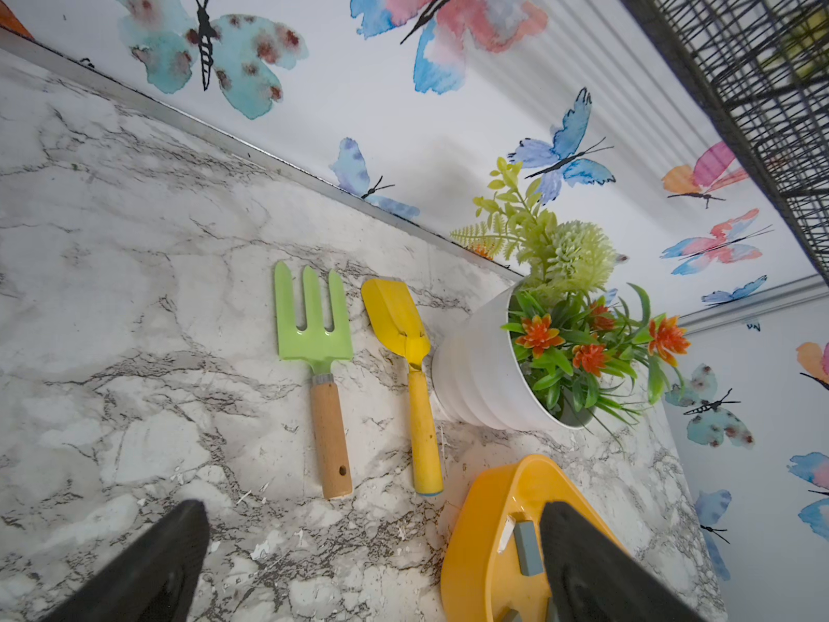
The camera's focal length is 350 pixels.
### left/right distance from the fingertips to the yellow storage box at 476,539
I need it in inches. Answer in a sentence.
For the fingers to line up with the yellow storage box at 476,539, the hand should shift 3.4 inches right.

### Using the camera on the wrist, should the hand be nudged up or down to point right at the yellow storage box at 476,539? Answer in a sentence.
From the wrist cam's viewpoint, getting the tool on the yellow storage box at 476,539 means going down.

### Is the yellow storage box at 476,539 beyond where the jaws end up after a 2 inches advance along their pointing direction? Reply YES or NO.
YES

